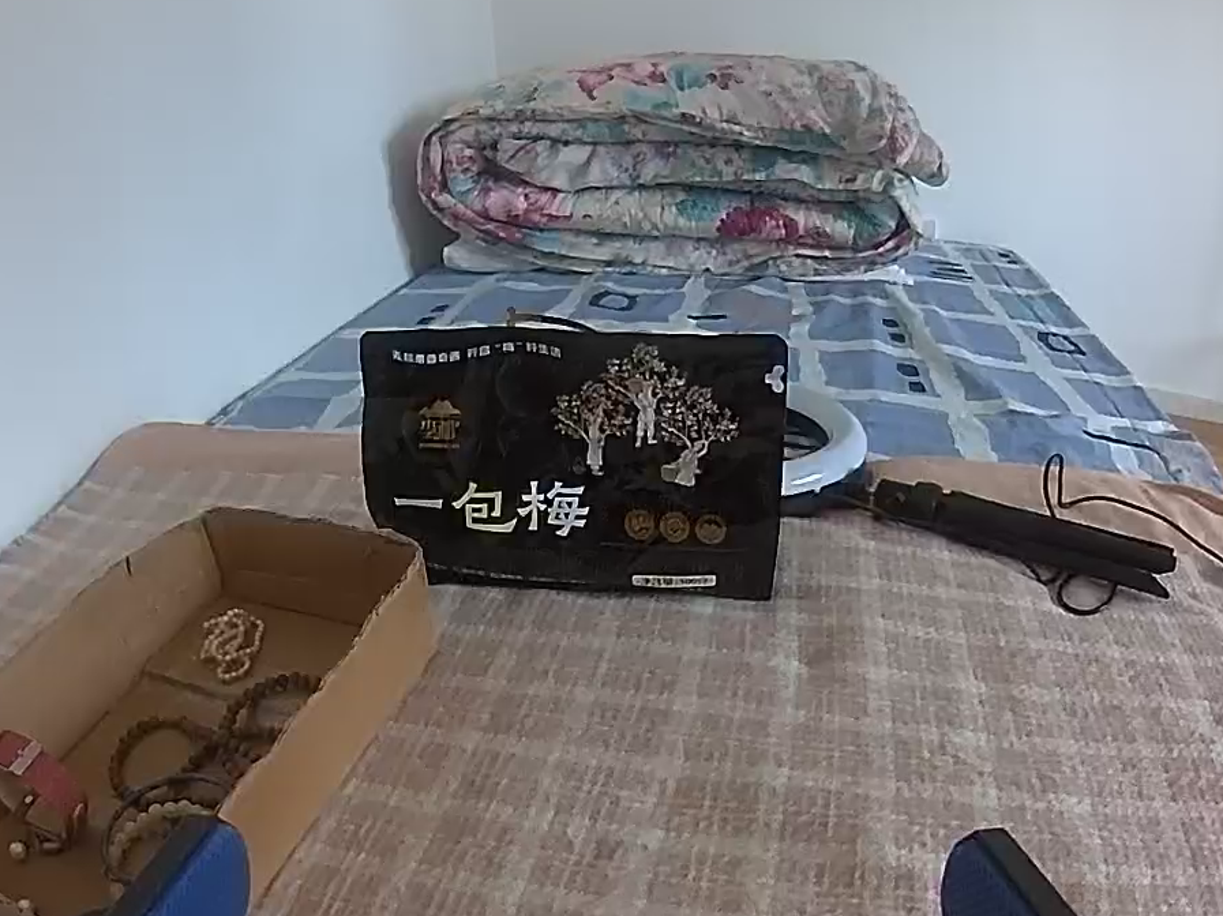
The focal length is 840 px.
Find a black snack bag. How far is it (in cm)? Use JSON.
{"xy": [554, 458], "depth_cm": 45.9}
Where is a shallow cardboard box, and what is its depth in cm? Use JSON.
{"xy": [342, 599], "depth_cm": 45.4}
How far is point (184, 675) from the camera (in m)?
0.424
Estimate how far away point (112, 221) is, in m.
0.620
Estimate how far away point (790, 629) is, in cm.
44.9
